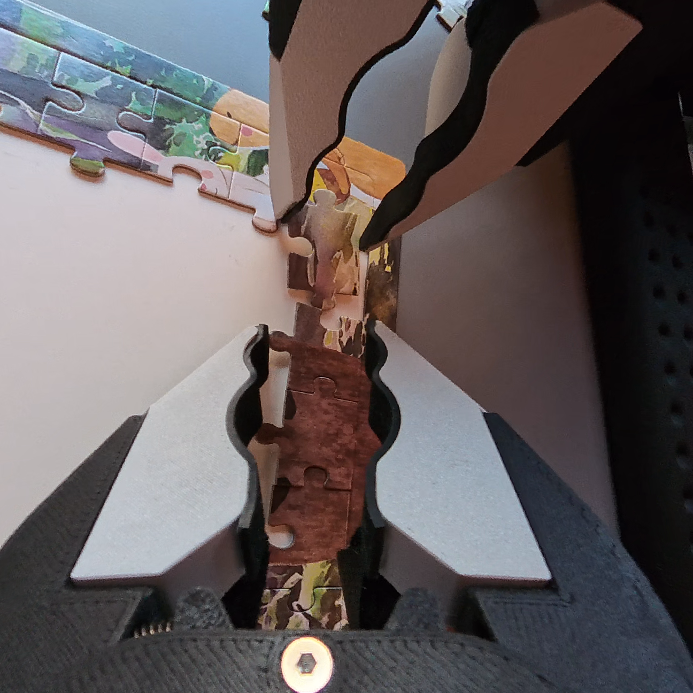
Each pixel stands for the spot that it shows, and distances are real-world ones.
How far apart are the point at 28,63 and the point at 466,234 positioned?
0.604 ft

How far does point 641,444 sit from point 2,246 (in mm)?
283

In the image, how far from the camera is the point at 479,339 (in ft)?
0.685

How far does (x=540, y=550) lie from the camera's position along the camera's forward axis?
67 millimetres

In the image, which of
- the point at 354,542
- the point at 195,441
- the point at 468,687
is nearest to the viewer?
the point at 468,687

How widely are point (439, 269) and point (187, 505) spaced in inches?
6.45

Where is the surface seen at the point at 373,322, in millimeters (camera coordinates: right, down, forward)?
(8, -7, 142)

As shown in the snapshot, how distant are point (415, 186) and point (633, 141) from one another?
199mm

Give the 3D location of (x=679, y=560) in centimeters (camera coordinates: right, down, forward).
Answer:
(15.8, 10.4, 21.3)

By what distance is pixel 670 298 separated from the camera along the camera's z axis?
0.821ft

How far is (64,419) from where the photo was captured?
0.402ft

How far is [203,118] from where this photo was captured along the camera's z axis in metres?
0.164

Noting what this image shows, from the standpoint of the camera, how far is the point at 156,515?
2.72 inches

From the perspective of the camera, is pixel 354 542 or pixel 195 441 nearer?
pixel 195 441

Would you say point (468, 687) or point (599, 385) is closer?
point (468, 687)

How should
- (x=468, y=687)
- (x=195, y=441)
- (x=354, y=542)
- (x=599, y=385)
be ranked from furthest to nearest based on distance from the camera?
(x=599, y=385)
(x=354, y=542)
(x=195, y=441)
(x=468, y=687)

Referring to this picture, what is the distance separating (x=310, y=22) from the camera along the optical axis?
99mm

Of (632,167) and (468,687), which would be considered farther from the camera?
(632,167)

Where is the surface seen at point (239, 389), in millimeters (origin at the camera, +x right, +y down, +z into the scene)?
(-26, 10, 100)

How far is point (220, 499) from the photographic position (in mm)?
73

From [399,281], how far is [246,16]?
126 millimetres

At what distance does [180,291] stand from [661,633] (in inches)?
5.70

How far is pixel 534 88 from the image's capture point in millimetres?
113
